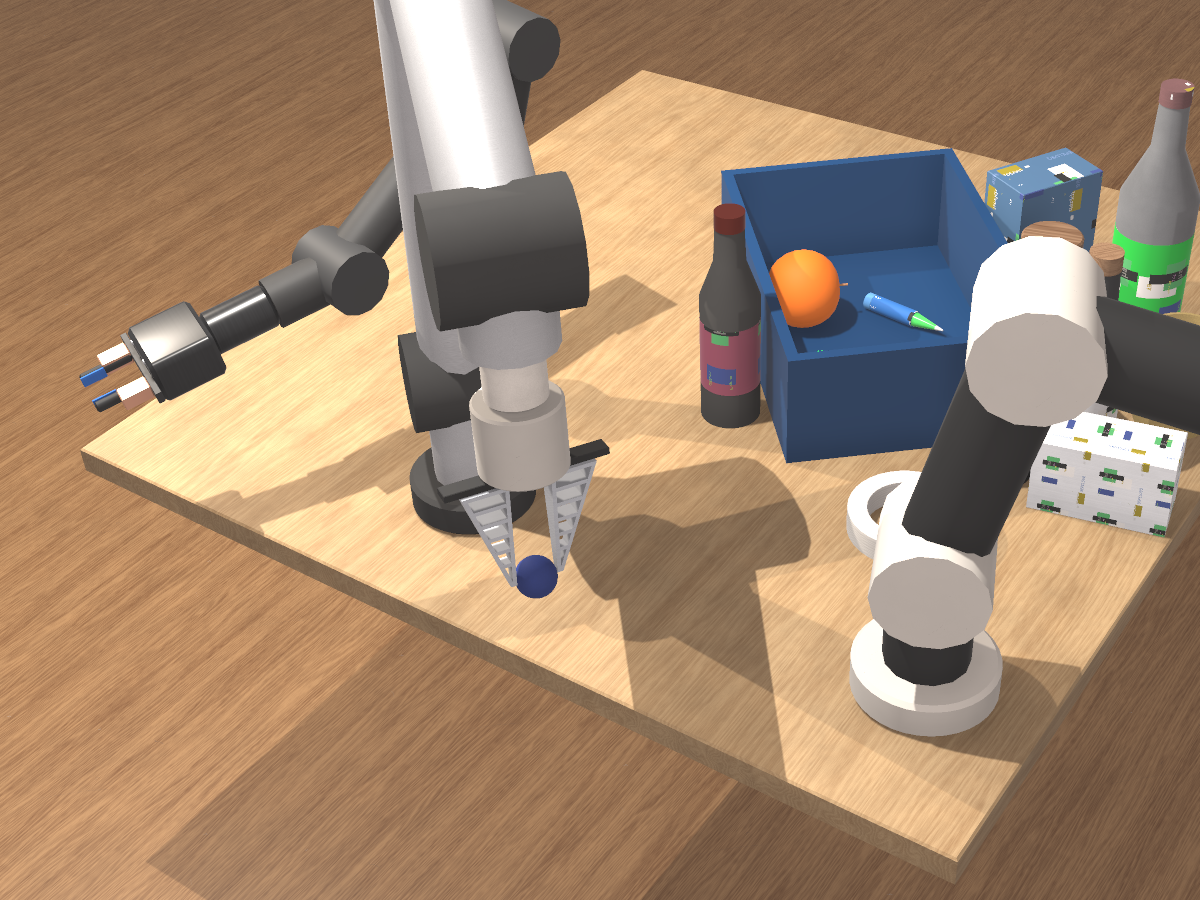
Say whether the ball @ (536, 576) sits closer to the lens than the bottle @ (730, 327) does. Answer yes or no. Yes
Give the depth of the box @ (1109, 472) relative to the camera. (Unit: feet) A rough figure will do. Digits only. 5
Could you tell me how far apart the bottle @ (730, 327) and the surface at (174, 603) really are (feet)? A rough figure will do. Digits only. 4
